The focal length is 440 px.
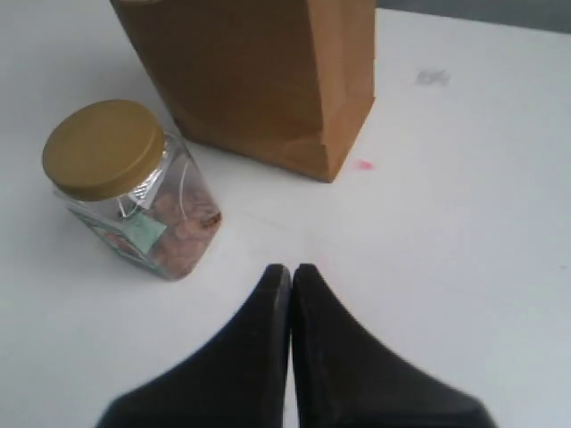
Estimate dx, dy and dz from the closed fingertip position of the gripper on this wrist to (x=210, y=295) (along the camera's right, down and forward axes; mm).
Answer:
(-75, 64, 314)

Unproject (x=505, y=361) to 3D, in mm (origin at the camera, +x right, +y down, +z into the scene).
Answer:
(181, 136, 364)

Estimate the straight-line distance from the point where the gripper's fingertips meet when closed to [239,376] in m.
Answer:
0.058

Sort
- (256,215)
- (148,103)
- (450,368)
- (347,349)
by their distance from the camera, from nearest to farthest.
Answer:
(347,349) → (450,368) → (256,215) → (148,103)

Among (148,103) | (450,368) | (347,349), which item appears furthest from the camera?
(148,103)

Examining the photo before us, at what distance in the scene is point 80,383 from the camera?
40.4 centimetres

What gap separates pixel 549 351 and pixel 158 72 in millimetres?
439

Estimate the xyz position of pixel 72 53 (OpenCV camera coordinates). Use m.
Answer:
(-0.336, -0.226, 0.704)

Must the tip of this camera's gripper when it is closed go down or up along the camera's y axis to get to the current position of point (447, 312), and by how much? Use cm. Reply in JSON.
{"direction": "down", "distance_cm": 7.0}

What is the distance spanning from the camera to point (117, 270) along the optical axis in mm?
465

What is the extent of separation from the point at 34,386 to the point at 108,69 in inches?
17.75

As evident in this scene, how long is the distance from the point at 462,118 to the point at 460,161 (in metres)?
0.067

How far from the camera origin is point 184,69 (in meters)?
0.430

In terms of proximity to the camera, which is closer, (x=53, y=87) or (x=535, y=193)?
(x=535, y=193)

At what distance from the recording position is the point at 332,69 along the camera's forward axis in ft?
1.264

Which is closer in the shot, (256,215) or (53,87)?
(256,215)

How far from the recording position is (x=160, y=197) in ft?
1.212

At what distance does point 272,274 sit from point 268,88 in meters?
0.311

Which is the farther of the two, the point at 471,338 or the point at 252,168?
the point at 252,168

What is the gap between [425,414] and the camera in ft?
0.168

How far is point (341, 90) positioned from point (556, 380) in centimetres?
30.4

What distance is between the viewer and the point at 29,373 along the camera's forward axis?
416mm

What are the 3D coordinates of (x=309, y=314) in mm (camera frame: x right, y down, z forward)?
(5, 24, 88)

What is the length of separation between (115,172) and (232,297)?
0.170m

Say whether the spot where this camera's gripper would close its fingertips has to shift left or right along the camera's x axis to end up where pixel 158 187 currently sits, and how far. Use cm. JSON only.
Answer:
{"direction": "left", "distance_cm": 10.5}

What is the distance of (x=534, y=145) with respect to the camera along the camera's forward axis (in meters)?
0.481

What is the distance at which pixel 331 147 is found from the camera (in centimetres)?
44.7
